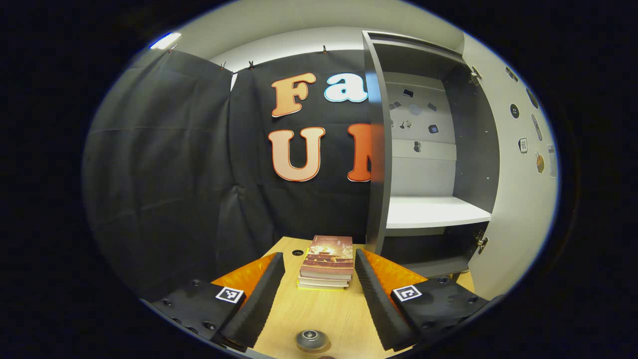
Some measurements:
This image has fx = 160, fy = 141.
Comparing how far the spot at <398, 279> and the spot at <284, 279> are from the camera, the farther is the spot at <284, 279>.
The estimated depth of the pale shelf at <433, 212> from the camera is 34.8 centimeters.
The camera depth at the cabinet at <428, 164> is 53.9 centimeters.
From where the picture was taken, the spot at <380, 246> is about 33.2 centimeters away.
